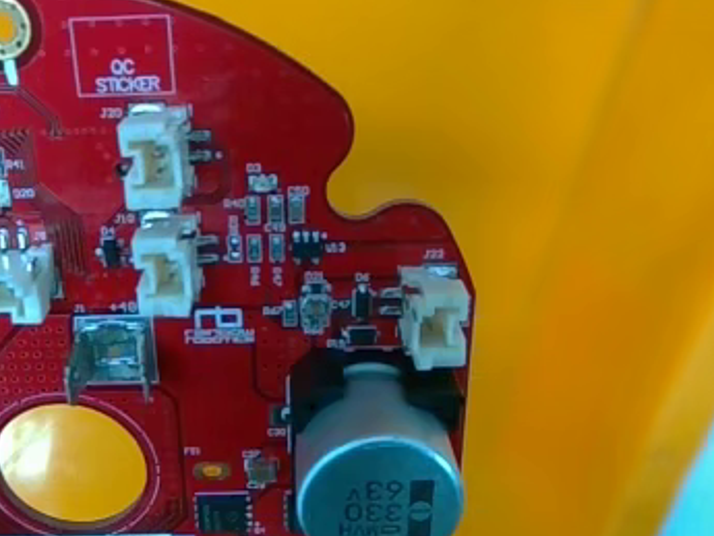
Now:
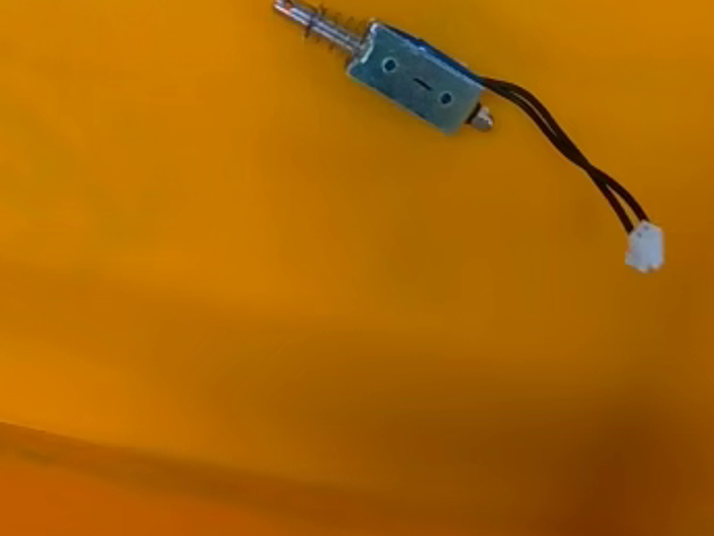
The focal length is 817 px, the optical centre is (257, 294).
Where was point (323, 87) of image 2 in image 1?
out of view
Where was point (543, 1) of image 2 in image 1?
out of view
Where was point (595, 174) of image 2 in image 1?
out of view
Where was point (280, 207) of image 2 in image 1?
out of view
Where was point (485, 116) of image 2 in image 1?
out of view
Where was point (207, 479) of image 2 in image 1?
out of view
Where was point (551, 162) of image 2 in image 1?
out of view
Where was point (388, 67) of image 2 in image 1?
out of view
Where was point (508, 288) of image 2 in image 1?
out of view
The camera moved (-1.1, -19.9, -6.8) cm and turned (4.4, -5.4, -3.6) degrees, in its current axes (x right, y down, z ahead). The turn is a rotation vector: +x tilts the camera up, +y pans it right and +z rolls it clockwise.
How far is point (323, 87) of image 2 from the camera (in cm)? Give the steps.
Same point in image 1: out of view, so can't triangulate
Depth by eye ~ 20.2 cm
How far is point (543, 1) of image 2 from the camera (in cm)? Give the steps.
Same point in image 1: out of view, so can't triangulate
Depth by eye ~ 19.3 cm
